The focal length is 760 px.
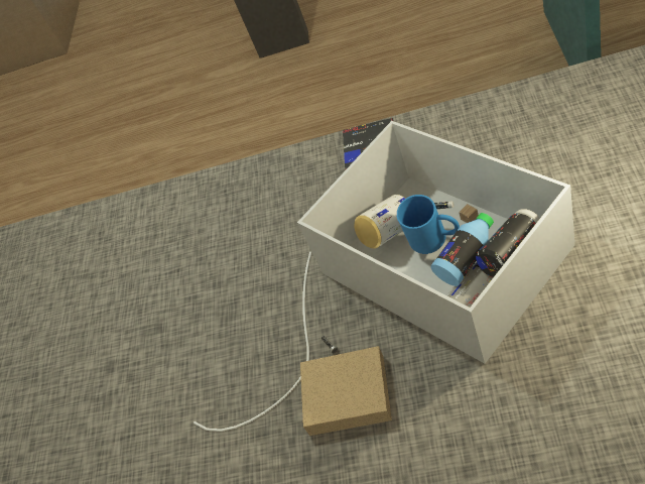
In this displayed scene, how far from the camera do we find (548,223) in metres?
1.328

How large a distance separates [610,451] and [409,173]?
712 millimetres

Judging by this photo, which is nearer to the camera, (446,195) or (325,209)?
(325,209)

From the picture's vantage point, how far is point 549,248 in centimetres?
137.5

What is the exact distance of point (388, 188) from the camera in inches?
64.67

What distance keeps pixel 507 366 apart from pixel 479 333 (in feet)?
0.339

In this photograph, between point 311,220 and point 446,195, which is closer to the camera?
point 311,220

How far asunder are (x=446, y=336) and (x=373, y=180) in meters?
0.380

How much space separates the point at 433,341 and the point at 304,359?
25.1cm

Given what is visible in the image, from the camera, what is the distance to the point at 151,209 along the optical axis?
1.881 m

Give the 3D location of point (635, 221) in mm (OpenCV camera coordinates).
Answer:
(587, -39, 1453)

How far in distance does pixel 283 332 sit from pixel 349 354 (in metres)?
0.179

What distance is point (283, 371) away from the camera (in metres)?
1.475

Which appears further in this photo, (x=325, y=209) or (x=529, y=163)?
(x=529, y=163)

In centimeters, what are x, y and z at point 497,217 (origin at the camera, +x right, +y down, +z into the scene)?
(35.2, -5.0, 155.0)

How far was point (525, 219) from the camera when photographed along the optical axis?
1.375m

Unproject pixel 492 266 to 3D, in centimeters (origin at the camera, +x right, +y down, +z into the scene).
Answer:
(29.5, 4.3, 133.9)

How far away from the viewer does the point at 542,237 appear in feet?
4.371

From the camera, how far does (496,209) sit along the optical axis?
1541mm

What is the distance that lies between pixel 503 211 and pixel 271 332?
0.522 m

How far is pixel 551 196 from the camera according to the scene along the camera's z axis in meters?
1.383
